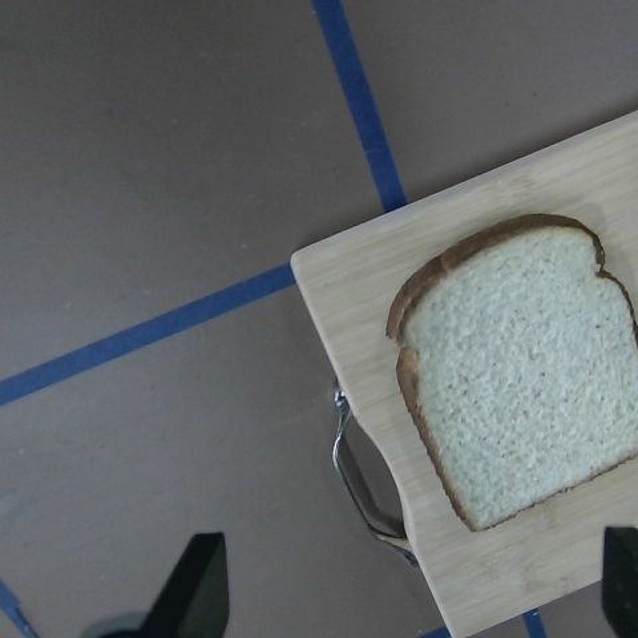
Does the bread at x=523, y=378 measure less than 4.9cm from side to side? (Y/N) N
